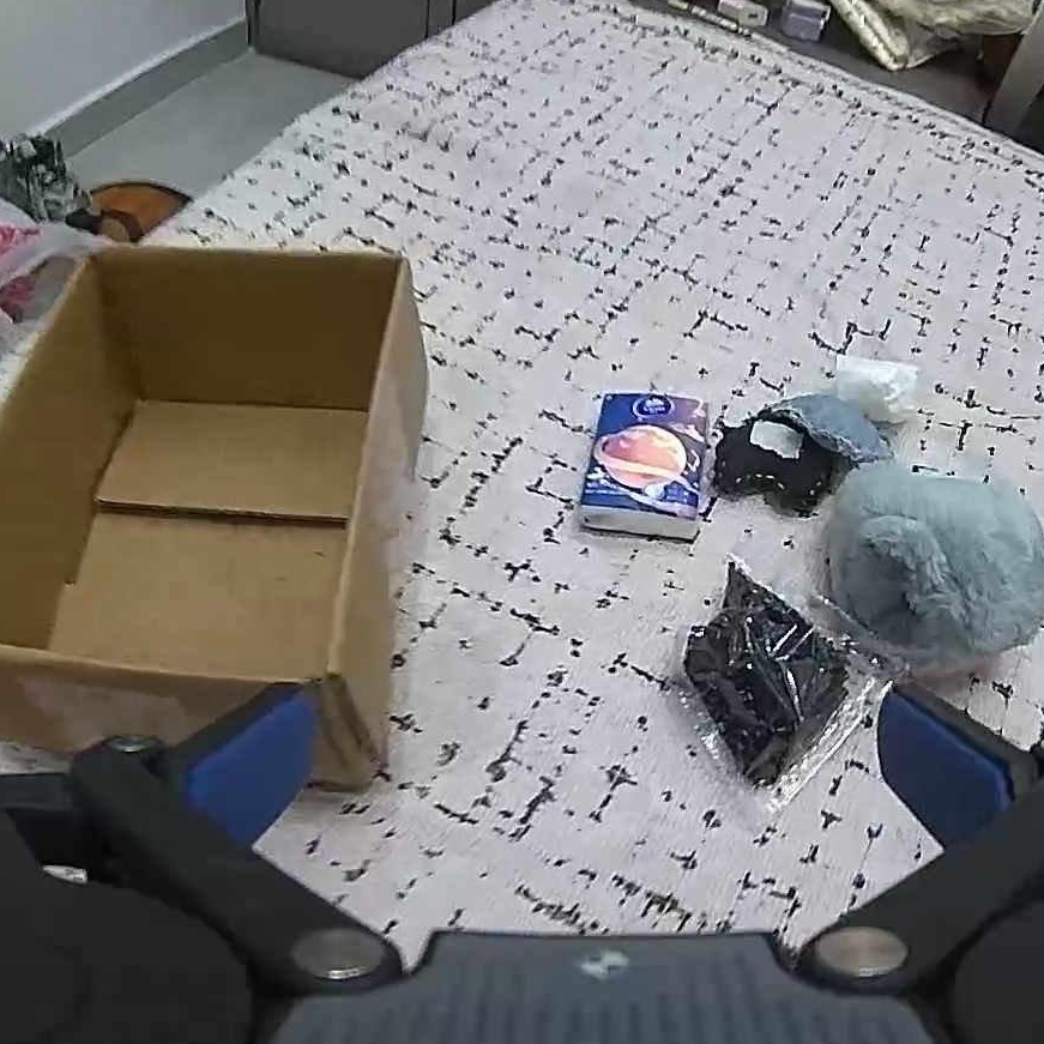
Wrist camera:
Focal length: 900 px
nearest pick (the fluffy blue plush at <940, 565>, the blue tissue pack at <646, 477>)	the fluffy blue plush
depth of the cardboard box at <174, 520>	14.8 in
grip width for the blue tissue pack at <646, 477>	2.1 in
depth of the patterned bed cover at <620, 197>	21.8 in
